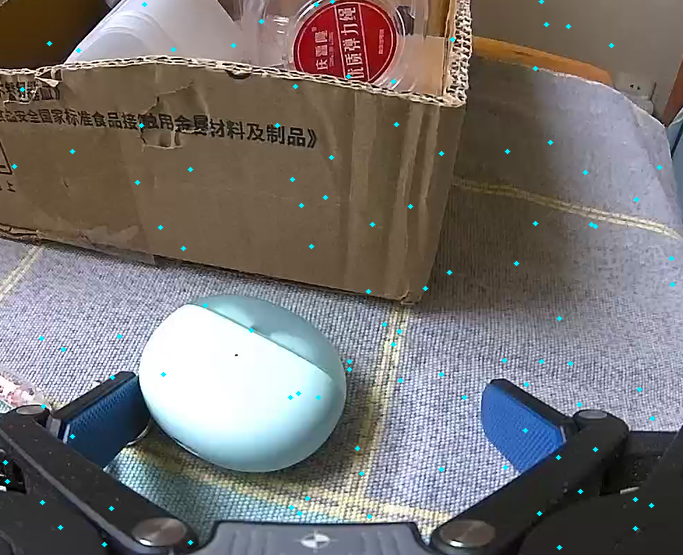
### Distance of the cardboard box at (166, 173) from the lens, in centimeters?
14.8

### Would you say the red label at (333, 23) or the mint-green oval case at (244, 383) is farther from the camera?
red label

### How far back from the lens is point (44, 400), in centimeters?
14.3

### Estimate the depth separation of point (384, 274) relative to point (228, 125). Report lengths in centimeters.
2.8

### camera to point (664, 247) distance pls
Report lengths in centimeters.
21.0

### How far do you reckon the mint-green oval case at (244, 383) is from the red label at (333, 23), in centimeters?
13.8

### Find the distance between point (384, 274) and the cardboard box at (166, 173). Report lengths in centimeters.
7.3

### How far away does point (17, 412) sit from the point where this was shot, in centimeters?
9.0

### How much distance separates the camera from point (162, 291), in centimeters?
17.6

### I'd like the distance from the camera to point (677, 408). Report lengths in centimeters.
15.2

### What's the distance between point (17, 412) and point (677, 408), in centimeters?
19.6

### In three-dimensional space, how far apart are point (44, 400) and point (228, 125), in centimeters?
10.3

